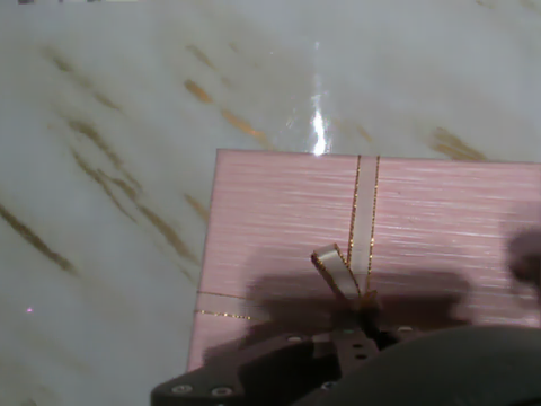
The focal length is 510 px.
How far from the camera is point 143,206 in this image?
0.985ft

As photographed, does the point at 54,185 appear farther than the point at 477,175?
Yes

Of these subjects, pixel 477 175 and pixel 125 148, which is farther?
pixel 125 148

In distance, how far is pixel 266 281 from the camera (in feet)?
0.585

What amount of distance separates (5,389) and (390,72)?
0.290 m

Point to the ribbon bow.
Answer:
(337, 274)

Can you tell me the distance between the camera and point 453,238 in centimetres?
17.3

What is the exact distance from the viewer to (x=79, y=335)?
0.978 feet

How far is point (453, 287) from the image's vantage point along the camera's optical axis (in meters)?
0.170

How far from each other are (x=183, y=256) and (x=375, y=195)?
15.0cm

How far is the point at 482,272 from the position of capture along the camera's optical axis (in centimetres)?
17.0

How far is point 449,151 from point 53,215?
0.234 meters

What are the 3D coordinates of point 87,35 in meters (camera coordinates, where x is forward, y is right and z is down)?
(0.307, -0.110, -0.100)

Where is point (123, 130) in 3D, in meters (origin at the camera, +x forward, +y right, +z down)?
(0.303, -0.087, -0.043)

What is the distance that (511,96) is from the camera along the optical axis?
0.291 metres

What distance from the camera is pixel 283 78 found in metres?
0.299

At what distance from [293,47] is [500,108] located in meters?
0.124
